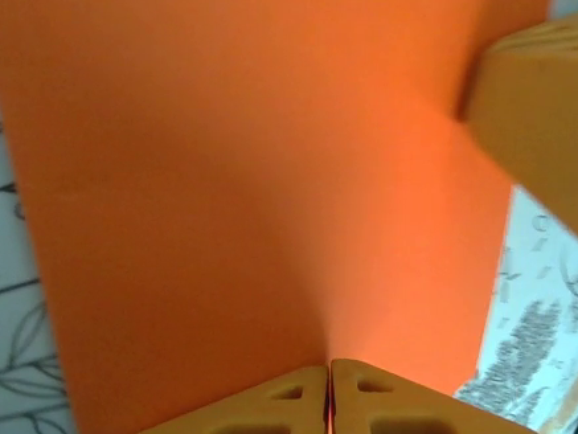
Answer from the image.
To reach the paper near (259, 101), how far do I go left or right, up or down, forward or back?
A: left: 9 mm, up: 55 mm, back: 8 mm
B: left: 9 mm, down: 55 mm, back: 8 mm
Answer: A
